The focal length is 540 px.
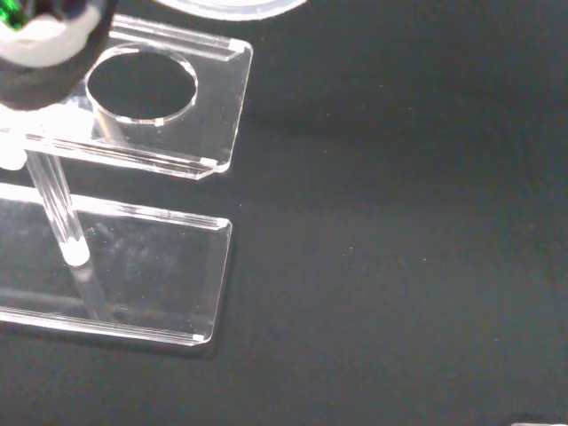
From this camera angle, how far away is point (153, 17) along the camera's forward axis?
53.6cm

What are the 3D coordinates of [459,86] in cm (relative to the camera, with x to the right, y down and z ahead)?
(17.1, -12.7, 54.1)

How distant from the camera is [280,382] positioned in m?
0.359

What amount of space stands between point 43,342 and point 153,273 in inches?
3.17

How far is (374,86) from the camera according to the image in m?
0.524

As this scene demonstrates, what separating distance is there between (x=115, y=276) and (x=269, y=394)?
13.4cm

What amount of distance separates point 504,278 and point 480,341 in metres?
0.061

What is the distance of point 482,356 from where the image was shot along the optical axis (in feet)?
1.278

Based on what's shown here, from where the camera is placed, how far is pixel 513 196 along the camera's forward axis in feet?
1.555

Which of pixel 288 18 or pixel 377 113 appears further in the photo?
pixel 288 18

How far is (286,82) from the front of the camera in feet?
1.674

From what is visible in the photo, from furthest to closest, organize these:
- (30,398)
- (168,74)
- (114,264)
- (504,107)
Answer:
(504,107) → (168,74) → (114,264) → (30,398)

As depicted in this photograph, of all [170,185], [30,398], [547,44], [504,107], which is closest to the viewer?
[30,398]

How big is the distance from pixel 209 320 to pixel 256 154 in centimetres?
15.3

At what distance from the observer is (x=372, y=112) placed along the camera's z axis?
0.505m

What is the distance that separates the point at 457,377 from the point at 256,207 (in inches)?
7.57

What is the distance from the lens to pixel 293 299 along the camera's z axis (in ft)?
1.286

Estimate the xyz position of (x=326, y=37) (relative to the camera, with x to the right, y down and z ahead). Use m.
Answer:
(0.040, -0.179, 0.552)

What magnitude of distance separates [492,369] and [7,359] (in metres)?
0.323

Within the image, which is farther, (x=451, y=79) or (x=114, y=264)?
(x=451, y=79)

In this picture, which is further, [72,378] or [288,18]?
[288,18]

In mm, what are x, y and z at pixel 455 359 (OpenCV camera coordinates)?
(119, 103, 385)

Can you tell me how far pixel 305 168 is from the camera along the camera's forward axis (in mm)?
458
